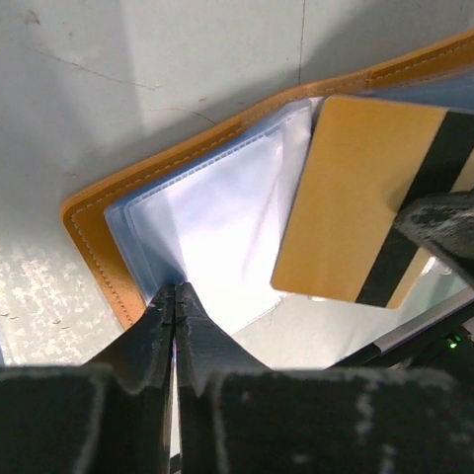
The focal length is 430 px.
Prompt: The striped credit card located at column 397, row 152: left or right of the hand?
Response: Right.

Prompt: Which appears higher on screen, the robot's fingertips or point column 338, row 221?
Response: Point column 338, row 221.

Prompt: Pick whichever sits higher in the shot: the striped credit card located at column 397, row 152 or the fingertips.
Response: The striped credit card located at column 397, row 152.

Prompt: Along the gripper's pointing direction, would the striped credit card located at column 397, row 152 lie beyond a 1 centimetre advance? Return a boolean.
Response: True

